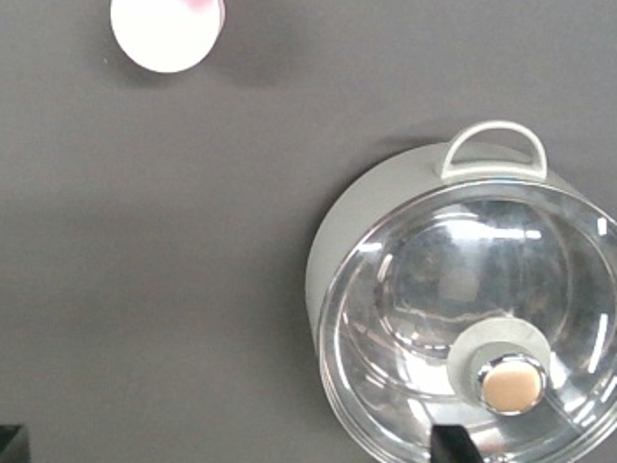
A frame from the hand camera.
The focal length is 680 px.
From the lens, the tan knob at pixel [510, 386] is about 43.6 cm away.
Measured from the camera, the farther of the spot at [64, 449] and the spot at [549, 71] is the spot at [64, 449].
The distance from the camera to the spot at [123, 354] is 62.0 cm.
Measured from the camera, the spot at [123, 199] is 57.5 cm away.
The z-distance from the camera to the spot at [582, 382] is 53.1 cm.
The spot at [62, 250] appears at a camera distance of 58.6 cm.
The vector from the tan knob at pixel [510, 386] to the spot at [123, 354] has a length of 34.9 cm.
